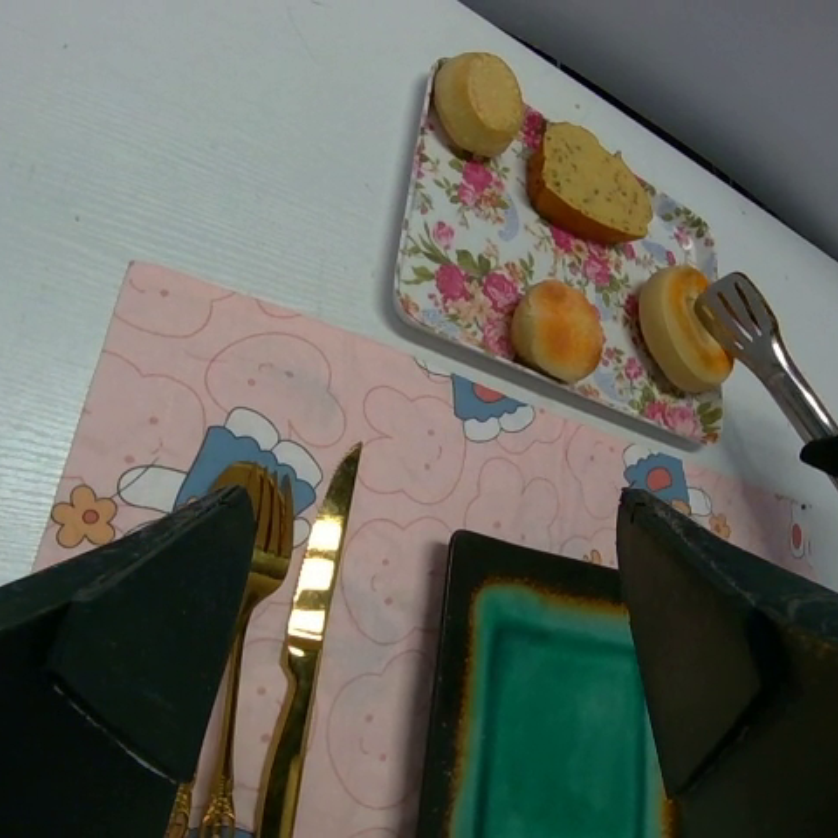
How deep is the black-and-teal square plate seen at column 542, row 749 relative to the fingertips, in the gripper's pointing direction? Report lengths in cm. No need to be exact. Write numbers in words. Answer: two centimetres
Straight-line distance, gripper fingertips to the small bun seen at column 557, row 330? Report lengths in cm. No need to be exact. Write numbers in words. Answer: thirty centimetres
In a straight line, how far is the pink placemat seen at column 212, row 379 from the fingertips? Report lengths in cm. No need to be exact. Write numbers in words. Answer: twenty-three centimetres
